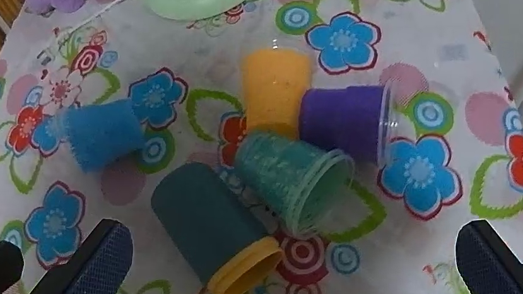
Input: With the camera turning rightward, would whatever is at the centre of the current view leave the shot earlier or later than the purple cup near (347, 116)?
Output: earlier
Input: Using pixel coordinates with the origin at the top-left corner, does the blue cup near (105, 135) have a smaller x value than the green cup near (291, 179)?
Output: yes
Input: With y growing downward, would a filter keeping objects whose y is greater than the y of the green cup near (291, 179) keep the orange cup near (275, 88)?
Output: no
Input: From the middle of the image, which direction, left or right, should a sideways sweep go so that it reaches the border having never met the blue cup near (105, 135)?
Output: right
